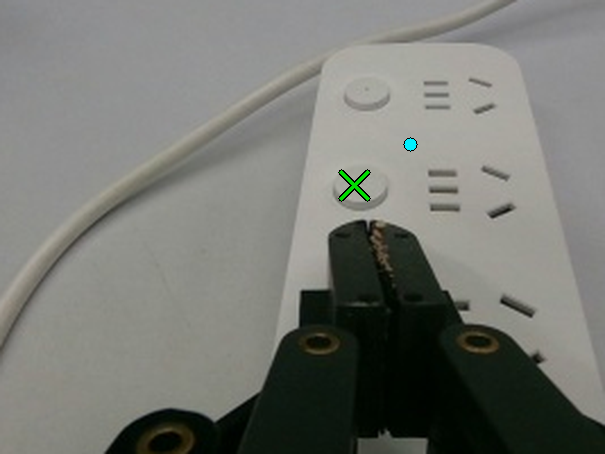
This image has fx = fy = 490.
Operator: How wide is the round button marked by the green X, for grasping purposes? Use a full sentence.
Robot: The real-world width of the round button marked by the green X is close to 0.014 m.
